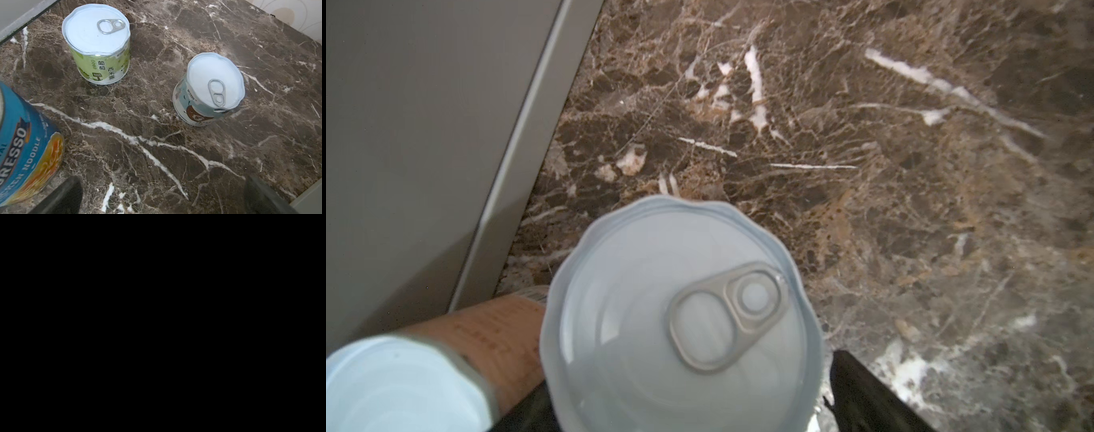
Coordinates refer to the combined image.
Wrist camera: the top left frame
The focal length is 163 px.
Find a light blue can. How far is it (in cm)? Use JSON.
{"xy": [209, 92], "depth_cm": 18.7}
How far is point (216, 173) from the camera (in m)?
0.212
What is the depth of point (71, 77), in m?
0.224
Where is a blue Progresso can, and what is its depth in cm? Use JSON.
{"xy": [6, 150], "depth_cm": 9.5}
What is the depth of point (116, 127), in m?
0.209
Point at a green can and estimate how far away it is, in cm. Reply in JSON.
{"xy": [98, 49], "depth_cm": 18.1}
